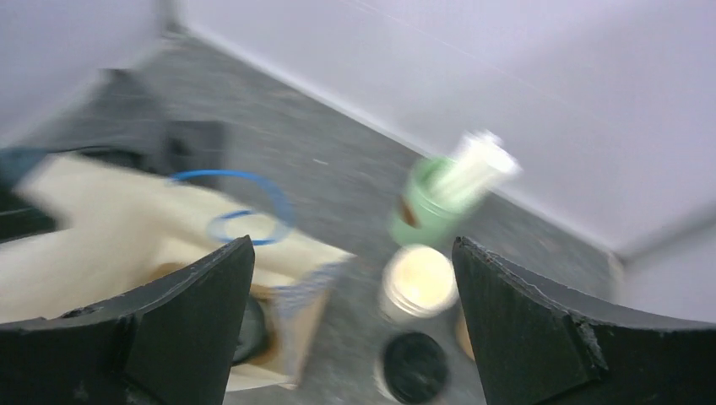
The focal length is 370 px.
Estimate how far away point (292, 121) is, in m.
0.787
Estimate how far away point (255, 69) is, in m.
0.851
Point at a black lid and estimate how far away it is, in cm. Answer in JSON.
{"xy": [416, 371], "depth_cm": 45.0}
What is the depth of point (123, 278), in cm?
46.6
